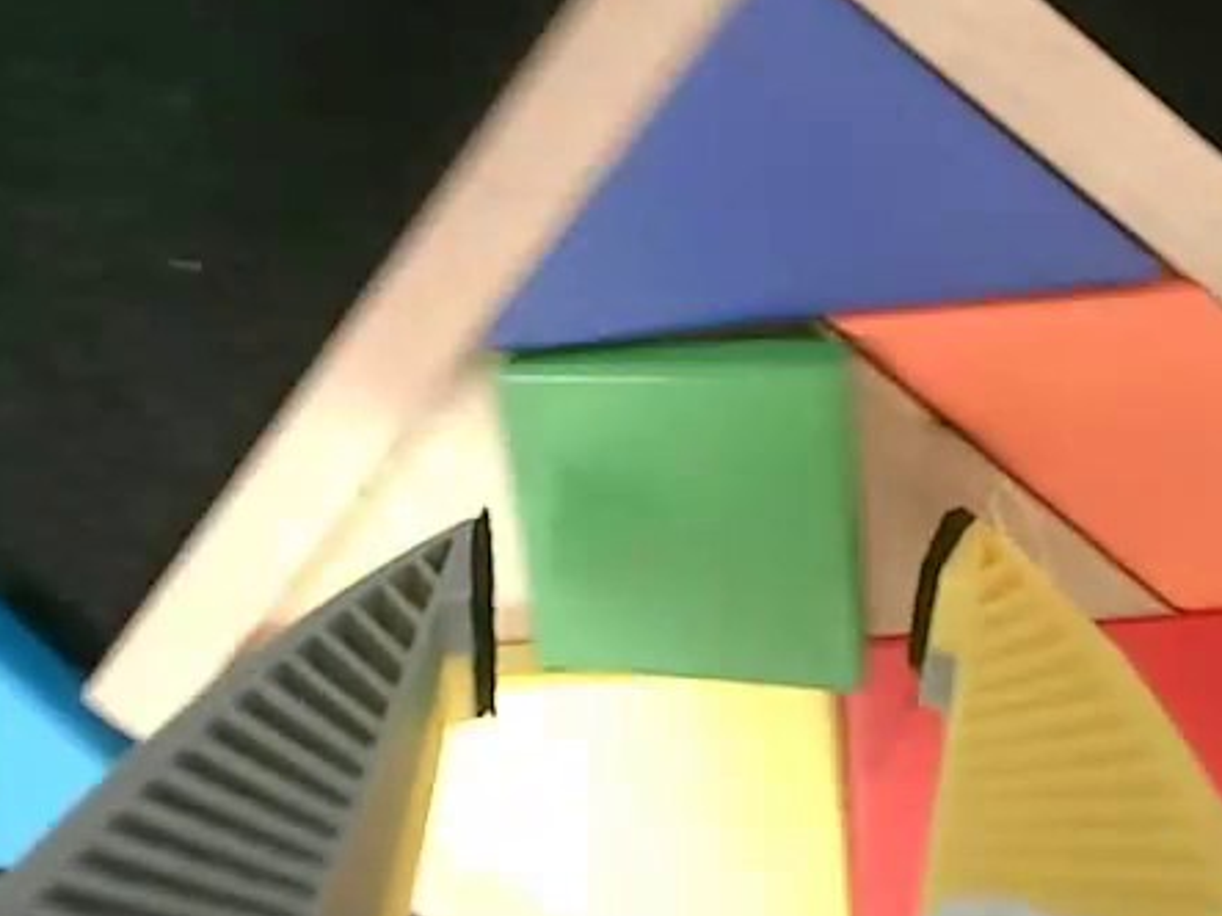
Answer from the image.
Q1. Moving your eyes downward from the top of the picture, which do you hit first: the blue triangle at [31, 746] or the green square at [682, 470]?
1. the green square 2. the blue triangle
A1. 1

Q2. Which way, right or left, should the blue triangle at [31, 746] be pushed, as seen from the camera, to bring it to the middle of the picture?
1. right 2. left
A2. 1

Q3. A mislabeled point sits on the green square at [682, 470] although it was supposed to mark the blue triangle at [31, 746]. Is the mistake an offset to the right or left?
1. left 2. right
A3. 2

